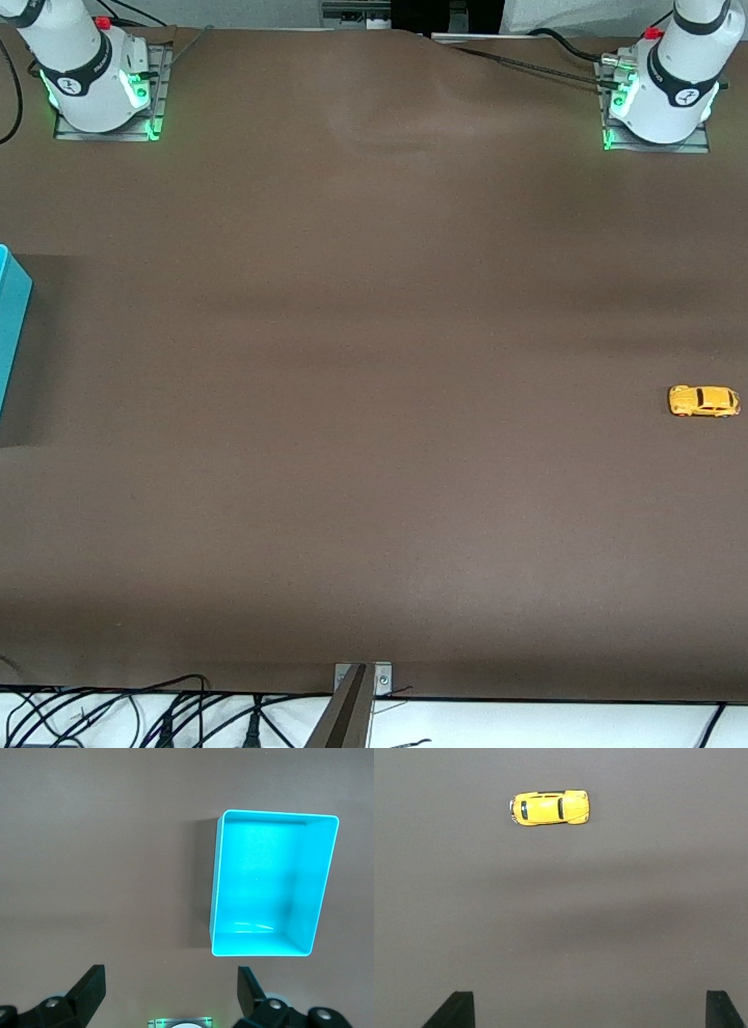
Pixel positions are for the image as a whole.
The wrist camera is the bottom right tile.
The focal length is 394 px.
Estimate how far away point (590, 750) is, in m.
0.55
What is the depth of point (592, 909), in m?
0.60
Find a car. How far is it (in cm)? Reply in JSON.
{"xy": [551, 808], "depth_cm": 53.8}
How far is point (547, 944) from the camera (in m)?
0.61
